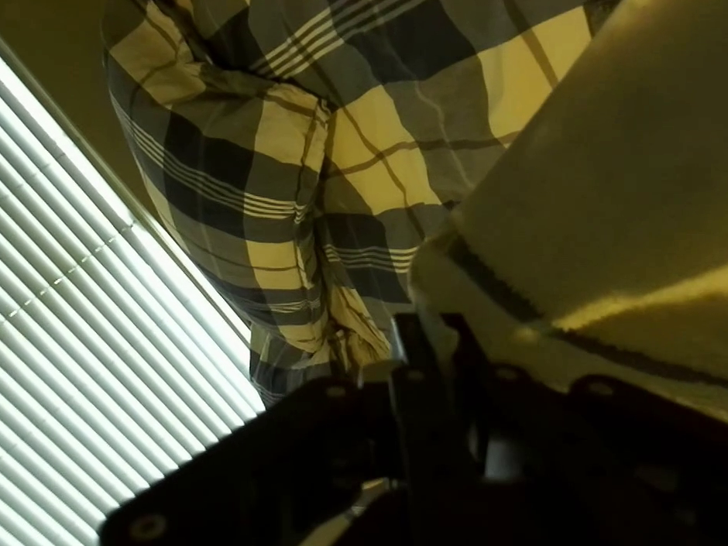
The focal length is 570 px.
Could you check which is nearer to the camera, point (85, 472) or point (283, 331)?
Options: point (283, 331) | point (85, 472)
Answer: point (283, 331)
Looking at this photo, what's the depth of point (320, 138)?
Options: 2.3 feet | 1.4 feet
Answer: 2.3 feet
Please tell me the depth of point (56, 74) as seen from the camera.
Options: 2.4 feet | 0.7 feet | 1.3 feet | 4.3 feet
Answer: 4.3 feet
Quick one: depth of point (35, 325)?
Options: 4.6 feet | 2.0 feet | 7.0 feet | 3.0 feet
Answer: 4.6 feet
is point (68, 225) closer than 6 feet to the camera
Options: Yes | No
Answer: Yes
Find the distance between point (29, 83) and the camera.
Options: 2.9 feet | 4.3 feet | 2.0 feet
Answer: 4.3 feet
